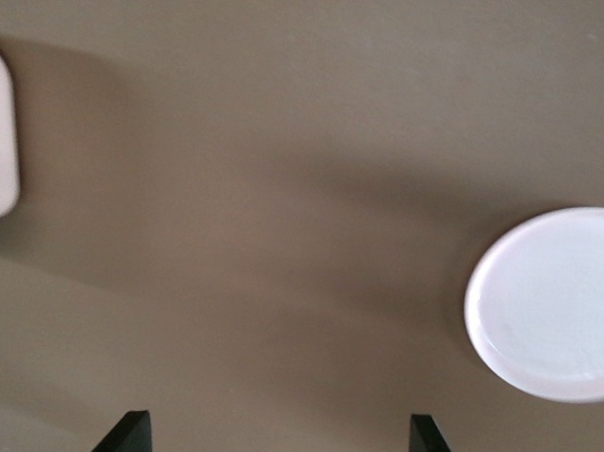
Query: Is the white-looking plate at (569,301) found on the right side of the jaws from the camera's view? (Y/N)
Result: Y
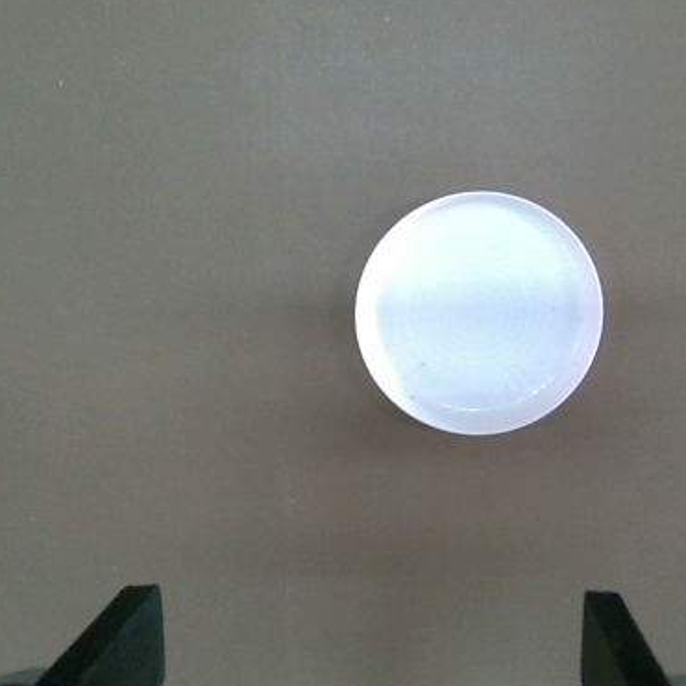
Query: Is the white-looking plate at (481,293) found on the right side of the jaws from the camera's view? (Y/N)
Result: Y
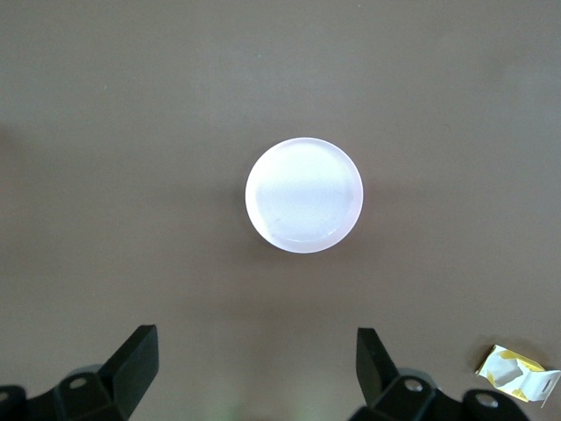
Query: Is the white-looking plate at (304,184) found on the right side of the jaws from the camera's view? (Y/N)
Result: Y
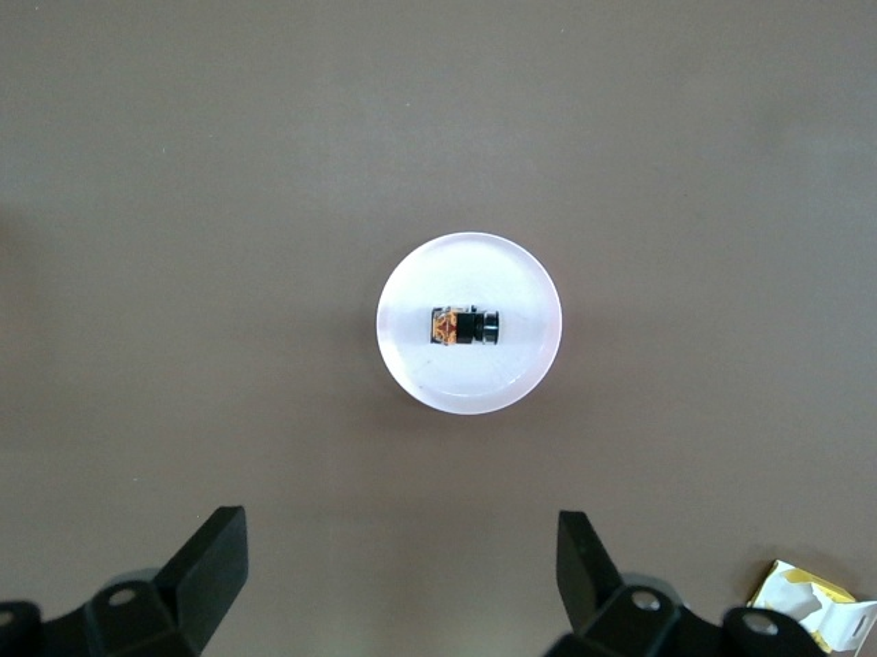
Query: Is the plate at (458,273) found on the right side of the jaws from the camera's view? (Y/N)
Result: Y
